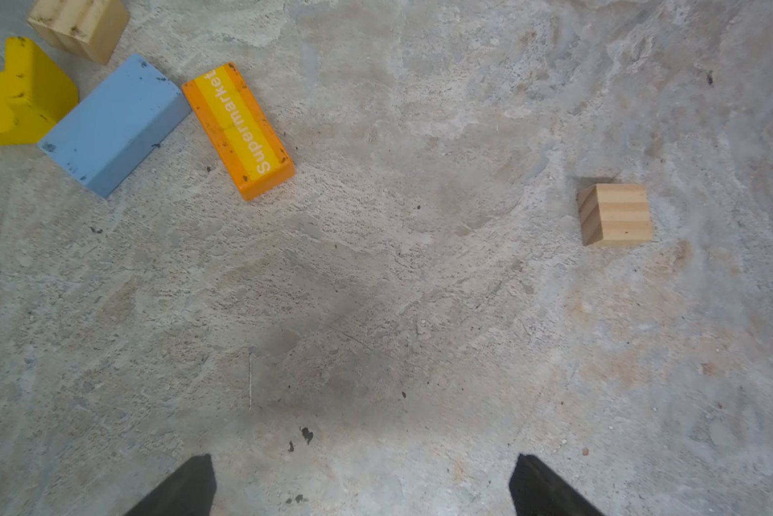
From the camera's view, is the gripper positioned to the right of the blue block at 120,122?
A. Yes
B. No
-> A. Yes
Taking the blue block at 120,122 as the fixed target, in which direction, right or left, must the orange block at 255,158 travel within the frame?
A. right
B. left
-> B. left
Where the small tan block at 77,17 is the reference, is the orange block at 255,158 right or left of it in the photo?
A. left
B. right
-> B. right
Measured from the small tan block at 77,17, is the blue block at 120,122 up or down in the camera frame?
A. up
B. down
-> B. down
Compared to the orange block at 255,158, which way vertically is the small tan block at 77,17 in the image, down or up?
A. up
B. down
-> A. up
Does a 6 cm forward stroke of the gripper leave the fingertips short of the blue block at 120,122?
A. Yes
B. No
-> A. Yes
